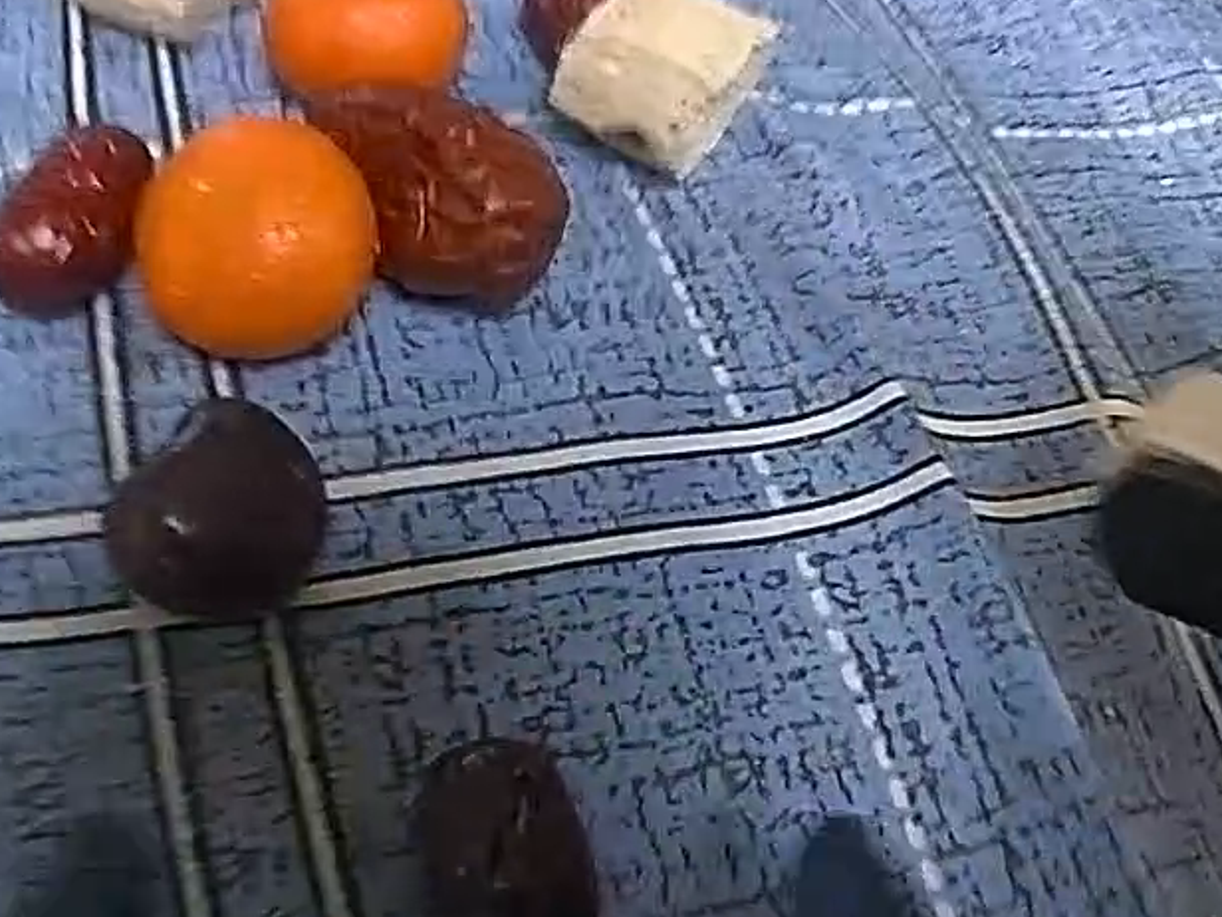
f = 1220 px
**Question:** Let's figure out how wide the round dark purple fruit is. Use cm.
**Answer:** About 3 cm

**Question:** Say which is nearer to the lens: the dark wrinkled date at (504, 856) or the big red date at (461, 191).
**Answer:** The dark wrinkled date

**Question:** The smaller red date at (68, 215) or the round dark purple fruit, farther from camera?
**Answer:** The smaller red date

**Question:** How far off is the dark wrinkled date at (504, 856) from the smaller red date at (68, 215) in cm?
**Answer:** About 10 cm

